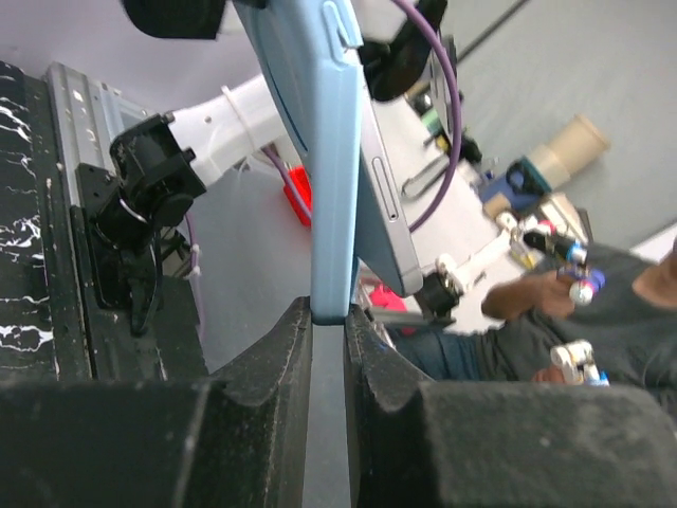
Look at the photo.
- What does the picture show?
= A robot gripper's tilted view of a light blue object between its fingers, with robot arms, a cluttered table and a seated person behind.
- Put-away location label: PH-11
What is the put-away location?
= The put-away location is PH-11.
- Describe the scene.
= A dark gripper holds a light blue, thin-edged object in the foreground, with a silver-grey object right beside it. Behind it are white and black robot arms, purple cables and a pale table with assorted items. On the right, a person in a dark grey shirt holds white devices with colored parts, and the whole view is tilted.
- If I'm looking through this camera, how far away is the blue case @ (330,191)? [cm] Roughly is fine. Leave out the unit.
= 12
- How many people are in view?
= One person.
